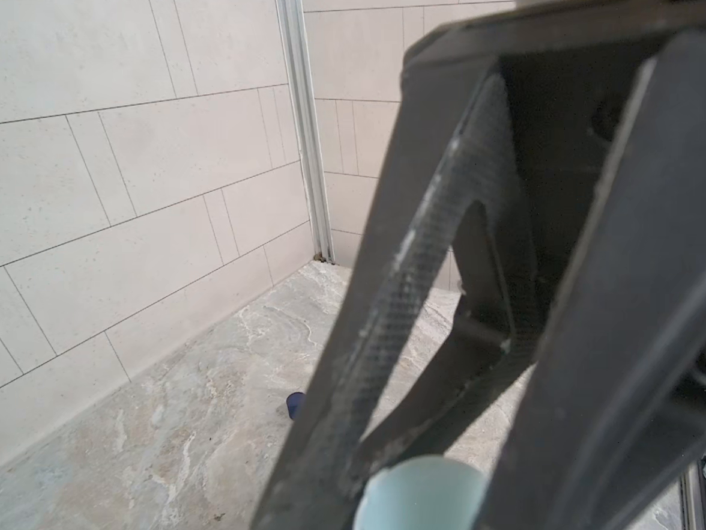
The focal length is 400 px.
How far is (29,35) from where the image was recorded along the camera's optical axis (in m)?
0.54

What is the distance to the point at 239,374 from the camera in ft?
2.04

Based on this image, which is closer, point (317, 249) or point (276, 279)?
point (276, 279)

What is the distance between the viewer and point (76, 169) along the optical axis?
590 millimetres

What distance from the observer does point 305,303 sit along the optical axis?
0.78 meters

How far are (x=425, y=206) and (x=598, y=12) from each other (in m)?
0.04

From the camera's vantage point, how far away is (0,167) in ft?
1.75

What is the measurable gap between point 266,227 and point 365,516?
0.81 metres

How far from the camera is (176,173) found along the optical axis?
0.69 meters

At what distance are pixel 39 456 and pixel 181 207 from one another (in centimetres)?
36.3

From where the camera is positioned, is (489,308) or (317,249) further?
(317,249)

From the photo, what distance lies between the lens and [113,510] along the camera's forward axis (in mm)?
453

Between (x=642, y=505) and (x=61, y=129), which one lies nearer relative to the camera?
(x=642, y=505)

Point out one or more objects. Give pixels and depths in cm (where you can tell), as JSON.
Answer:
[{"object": "pale tube", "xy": [414, 526], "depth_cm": 5.5}, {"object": "small dark blue cap", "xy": [295, 405]}]

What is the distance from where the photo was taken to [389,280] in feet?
0.20

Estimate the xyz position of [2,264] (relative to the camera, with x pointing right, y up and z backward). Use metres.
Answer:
(-0.396, -0.004, -0.542)

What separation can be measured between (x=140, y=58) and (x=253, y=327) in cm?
39.0

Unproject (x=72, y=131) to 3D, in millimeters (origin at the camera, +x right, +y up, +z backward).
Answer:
(-336, 149, -581)
